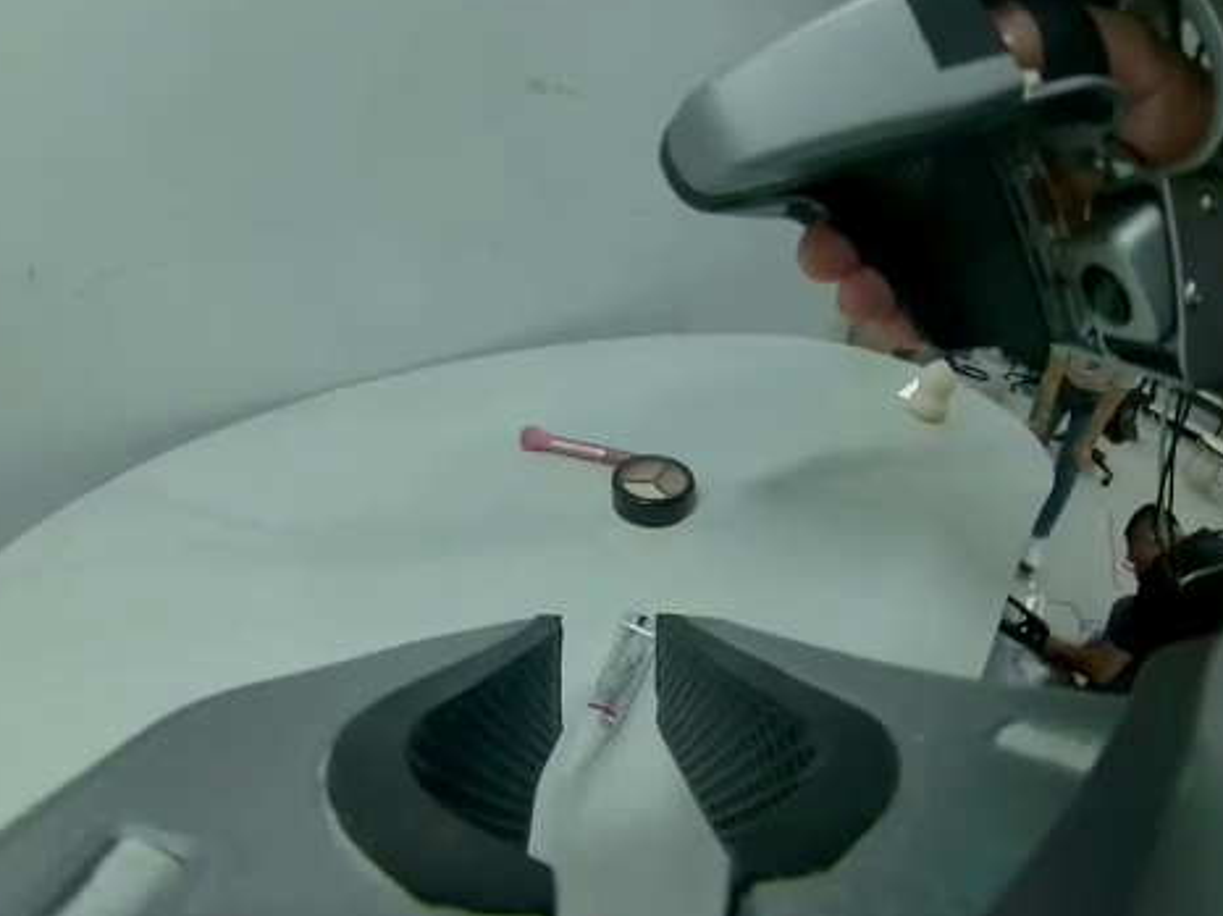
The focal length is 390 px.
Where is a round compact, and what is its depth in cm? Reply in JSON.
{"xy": [657, 494], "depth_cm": 21.2}
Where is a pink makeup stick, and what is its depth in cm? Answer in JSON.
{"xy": [534, 437], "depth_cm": 28.7}
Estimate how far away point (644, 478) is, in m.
0.221
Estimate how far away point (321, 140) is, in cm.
27.7
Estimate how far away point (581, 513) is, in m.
0.231
